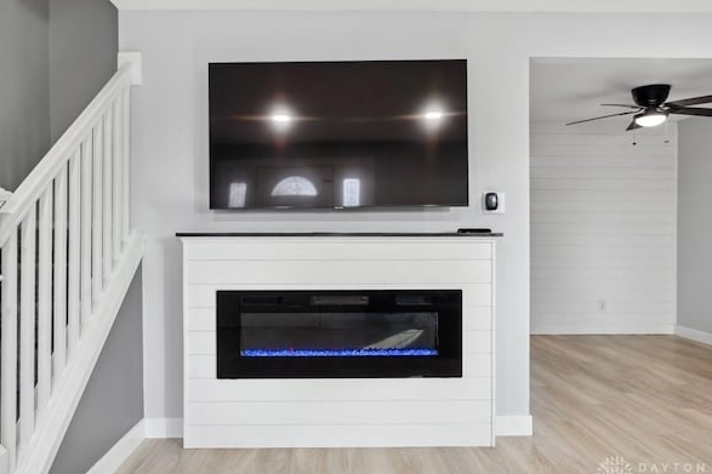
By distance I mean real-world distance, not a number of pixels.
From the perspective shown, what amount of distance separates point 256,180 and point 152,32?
1011 millimetres

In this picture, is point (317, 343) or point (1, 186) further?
point (317, 343)

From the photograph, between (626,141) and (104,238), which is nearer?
(104,238)

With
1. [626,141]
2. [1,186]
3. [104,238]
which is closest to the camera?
[1,186]

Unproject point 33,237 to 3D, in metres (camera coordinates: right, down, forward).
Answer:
(-1.08, 0.00, 1.66)

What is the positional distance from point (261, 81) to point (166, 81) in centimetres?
54

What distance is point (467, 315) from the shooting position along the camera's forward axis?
8.62 feet

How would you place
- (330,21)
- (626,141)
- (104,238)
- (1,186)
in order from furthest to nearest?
(626,141)
(330,21)
(104,238)
(1,186)

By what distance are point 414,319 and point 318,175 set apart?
0.92 metres

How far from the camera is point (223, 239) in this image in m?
2.54

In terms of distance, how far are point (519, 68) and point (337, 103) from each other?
103 centimetres

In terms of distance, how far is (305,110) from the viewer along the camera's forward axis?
2674 millimetres

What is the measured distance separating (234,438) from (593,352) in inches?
145

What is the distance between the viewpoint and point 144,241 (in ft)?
8.92

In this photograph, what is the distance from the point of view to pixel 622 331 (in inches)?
226

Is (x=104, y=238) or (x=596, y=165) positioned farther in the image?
(x=596, y=165)

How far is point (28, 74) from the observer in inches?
85.8

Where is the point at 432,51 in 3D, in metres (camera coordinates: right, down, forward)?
(0.42, -1.03, 2.78)

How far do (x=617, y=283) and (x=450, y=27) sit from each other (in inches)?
165

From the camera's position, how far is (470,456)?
8.25 ft

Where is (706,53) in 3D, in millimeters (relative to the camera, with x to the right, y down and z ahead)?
(1969, -1030, 2863)

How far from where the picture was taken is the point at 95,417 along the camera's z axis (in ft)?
7.29

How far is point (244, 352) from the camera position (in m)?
2.59
